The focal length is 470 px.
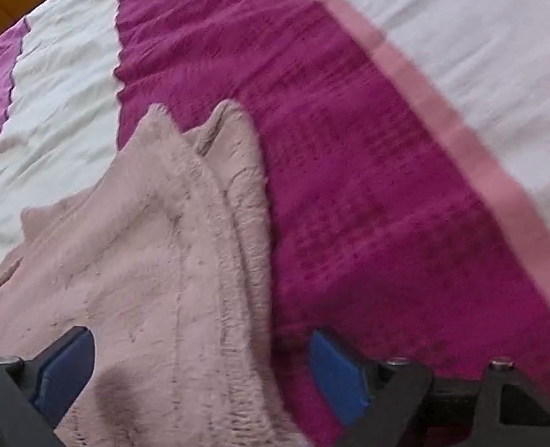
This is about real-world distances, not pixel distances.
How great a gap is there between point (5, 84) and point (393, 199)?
0.926 m

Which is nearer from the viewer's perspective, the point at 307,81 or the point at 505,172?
the point at 505,172

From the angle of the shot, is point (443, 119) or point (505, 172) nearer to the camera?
point (505, 172)

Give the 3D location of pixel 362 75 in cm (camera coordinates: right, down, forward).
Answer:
(4.4, -7.0, 21.8)

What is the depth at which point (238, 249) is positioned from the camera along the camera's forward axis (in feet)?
0.604

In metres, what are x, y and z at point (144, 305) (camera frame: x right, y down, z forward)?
(-0.053, 0.034, 0.188)

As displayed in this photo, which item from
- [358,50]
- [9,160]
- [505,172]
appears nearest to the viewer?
[505,172]

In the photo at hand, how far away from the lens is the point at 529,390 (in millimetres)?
79

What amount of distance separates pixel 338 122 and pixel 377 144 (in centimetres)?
2.6

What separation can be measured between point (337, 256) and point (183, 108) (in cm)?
19.2

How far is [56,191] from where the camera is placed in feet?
1.219

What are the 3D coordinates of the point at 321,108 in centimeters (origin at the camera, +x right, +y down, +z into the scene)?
(2.2, -5.4, 21.8)

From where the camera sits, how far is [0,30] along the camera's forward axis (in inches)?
77.03

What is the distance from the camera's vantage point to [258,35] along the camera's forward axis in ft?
0.970

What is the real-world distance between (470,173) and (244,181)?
99 mm

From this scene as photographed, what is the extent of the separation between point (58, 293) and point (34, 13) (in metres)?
1.047

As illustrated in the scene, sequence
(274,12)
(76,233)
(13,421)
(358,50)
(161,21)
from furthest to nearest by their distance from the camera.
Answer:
1. (161,21)
2. (274,12)
3. (76,233)
4. (358,50)
5. (13,421)

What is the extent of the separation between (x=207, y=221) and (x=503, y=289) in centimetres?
12.2

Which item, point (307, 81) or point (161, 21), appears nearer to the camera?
point (307, 81)

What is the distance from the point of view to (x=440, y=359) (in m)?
0.127

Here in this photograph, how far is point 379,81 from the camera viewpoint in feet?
0.676

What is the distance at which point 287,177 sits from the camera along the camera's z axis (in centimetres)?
21.2

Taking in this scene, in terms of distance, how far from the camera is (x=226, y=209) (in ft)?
0.662
